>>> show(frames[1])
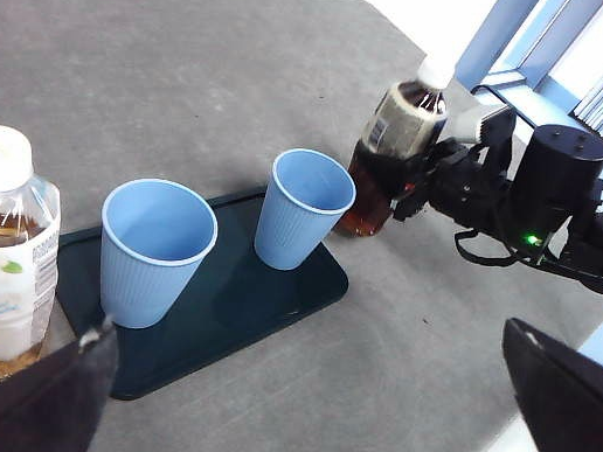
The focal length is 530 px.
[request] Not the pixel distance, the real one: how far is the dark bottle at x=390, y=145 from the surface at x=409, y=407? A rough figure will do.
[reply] ~248 mm
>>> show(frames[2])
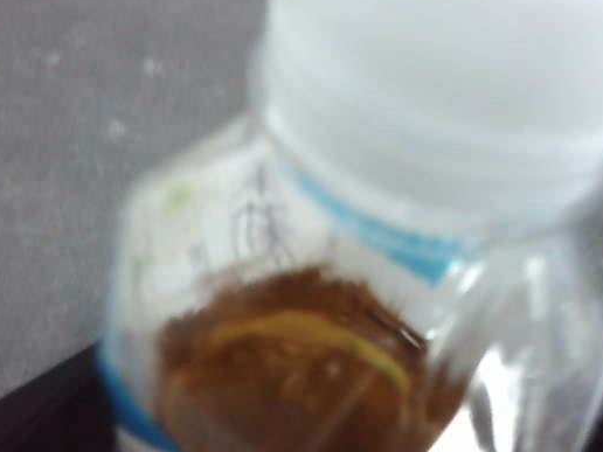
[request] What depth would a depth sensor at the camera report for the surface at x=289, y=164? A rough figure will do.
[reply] ~407 mm
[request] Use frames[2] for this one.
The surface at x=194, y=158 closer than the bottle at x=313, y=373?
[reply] no
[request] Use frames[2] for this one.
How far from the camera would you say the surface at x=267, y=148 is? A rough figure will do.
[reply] ~358 mm
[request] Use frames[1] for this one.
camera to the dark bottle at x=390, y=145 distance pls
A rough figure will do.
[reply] ~507 mm
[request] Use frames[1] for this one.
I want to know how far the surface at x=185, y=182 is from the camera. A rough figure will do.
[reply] ~585 mm
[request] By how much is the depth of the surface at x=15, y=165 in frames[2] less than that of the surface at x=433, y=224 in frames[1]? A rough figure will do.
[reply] 396 mm
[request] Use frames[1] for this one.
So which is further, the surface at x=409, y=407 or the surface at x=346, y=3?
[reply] the surface at x=346, y=3
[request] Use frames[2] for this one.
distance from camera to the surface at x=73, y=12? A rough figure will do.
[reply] ~412 mm
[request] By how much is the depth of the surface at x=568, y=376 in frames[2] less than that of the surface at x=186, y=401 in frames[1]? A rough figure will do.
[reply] 333 mm
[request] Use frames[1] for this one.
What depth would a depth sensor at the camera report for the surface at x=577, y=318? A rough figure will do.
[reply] ~676 mm
